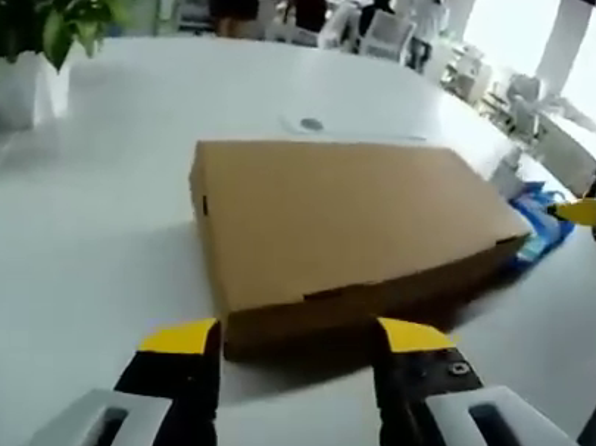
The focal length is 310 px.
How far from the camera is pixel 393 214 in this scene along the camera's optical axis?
0.227 m

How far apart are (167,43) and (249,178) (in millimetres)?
777

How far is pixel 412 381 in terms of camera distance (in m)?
0.073

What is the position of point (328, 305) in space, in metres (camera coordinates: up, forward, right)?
(-0.050, 0.183, 0.018)

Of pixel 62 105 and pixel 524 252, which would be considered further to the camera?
pixel 62 105

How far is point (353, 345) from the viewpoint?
0.241 meters

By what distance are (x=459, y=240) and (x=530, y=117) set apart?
147.31 inches

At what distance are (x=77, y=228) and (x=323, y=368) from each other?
0.854 feet

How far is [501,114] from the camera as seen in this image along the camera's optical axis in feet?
10.923

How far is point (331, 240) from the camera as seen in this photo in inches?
7.79

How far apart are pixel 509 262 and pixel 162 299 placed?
363 mm

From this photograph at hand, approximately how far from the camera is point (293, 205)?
21.3cm

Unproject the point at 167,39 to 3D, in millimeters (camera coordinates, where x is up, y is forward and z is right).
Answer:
(545, 762, -403)

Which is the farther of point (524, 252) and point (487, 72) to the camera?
point (487, 72)

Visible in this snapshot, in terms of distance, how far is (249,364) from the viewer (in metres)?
0.213

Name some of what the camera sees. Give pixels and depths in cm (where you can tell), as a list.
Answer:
- shut shoe box [340, 225]: 20.8 cm
- white table [9, 262]

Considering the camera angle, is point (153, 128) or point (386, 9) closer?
point (153, 128)

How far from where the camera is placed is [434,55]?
11.332 ft
